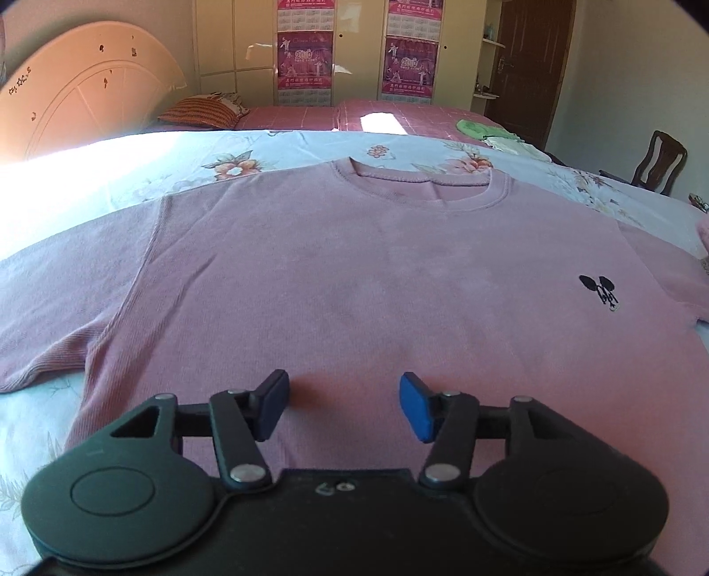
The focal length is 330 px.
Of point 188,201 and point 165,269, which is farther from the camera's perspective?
point 188,201

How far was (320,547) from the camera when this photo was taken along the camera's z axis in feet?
0.14

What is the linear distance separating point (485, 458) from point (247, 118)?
1818 mm

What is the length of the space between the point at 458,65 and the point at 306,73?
1118 mm

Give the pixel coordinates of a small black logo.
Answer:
[599, 290]

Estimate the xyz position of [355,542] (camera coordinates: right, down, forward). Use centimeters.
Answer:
(0.1, 4.0, 4.4)

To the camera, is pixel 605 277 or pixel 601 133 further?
pixel 601 133

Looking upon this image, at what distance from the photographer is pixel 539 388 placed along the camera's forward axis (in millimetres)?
159

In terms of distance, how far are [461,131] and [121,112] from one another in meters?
1.53

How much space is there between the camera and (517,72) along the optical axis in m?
2.20

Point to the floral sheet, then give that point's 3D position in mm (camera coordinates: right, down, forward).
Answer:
[133,177], at (-254, -147, 315)

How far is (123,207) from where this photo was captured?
271 millimetres

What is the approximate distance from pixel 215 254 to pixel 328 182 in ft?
0.45

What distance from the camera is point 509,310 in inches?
7.66

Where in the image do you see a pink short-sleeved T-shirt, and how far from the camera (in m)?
[337,275], 0.205 m

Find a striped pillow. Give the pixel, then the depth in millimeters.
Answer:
[202, 111], 1288 millimeters

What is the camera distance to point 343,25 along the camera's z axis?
1.65 meters

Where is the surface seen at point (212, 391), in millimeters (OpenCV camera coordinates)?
(-66, 44, 149)

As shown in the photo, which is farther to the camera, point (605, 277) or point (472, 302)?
point (605, 277)

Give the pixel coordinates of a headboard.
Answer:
(80, 89)

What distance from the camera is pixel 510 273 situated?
221 mm

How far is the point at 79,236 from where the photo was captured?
238mm
